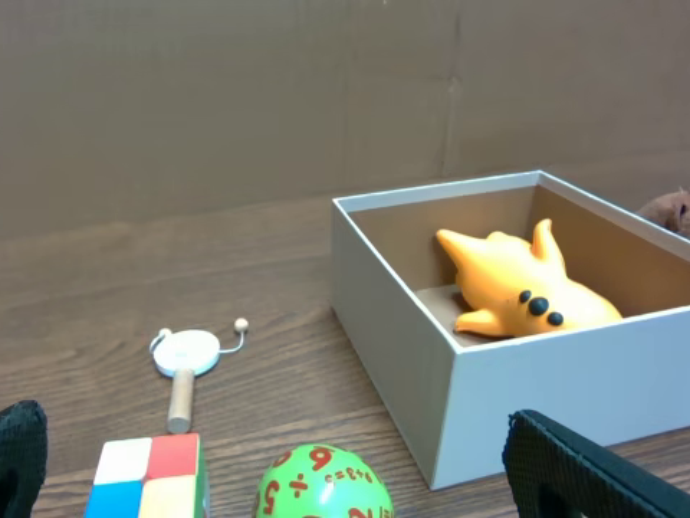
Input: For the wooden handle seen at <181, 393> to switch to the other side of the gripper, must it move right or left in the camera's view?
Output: Right
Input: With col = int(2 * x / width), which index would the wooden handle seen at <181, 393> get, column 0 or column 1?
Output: Column 0
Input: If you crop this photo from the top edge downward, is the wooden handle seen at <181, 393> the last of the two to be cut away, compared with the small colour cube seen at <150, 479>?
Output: No
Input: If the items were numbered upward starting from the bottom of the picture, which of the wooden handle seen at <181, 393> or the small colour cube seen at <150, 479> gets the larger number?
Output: The wooden handle
